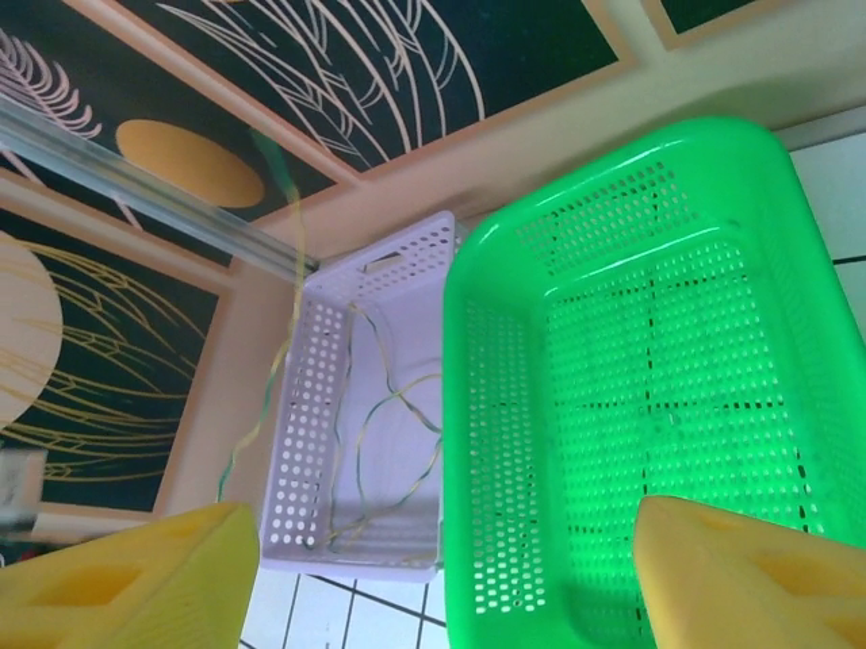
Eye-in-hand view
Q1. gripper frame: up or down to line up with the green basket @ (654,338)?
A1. Move down.

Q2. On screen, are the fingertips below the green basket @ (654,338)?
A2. Yes.

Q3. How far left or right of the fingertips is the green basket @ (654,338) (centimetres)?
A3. It comes to 17.4 cm to the right.

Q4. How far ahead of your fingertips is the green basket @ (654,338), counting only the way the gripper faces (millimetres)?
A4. The green basket @ (654,338): 311 mm.

